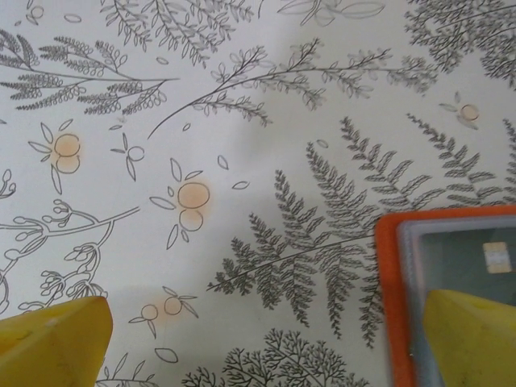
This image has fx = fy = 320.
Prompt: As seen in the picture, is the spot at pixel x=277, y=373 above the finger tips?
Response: no

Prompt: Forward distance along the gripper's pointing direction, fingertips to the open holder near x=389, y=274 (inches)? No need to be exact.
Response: around 1 in

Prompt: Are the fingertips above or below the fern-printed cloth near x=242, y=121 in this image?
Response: below

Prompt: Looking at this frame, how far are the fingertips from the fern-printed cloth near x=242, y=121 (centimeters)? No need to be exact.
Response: around 8 cm

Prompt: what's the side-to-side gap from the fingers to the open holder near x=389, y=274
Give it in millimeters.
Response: right: 48 mm

